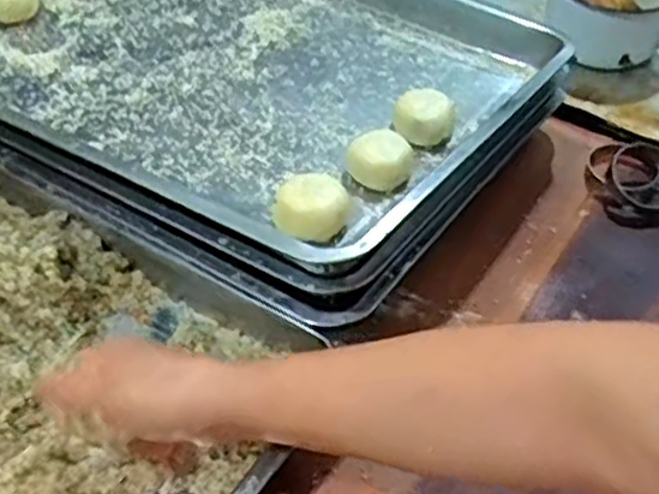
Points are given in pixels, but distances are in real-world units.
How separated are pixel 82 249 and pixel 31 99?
0.19m

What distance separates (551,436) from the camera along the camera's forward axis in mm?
364

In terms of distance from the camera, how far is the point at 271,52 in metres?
0.77

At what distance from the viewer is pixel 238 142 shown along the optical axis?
66.5cm

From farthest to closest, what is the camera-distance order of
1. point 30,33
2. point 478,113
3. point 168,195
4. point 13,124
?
point 30,33, point 478,113, point 13,124, point 168,195

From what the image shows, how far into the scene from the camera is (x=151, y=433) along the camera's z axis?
454mm

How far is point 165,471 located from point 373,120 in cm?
34.6

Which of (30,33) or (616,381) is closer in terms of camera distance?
(616,381)

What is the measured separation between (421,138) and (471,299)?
14.0 centimetres

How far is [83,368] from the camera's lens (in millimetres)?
449

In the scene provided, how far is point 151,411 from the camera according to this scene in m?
0.45

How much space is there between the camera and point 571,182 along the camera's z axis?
723mm

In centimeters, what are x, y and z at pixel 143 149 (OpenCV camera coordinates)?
(-15.4, -8.0, 65.7)

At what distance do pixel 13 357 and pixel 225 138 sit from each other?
0.25 m

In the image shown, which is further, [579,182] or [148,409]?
[579,182]

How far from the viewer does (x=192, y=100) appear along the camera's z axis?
71.5 cm

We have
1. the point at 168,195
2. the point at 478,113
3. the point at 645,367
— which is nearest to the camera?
the point at 645,367

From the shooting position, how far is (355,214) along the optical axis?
23.47 inches

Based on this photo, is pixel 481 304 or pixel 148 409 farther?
pixel 481 304

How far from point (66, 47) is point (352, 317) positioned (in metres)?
0.43

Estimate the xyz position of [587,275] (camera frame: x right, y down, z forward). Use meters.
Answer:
(0.217, 0.024, 0.634)

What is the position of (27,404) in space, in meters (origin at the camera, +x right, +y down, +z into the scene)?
(-0.197, 0.103, 0.513)

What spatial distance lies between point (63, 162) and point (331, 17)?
331 millimetres
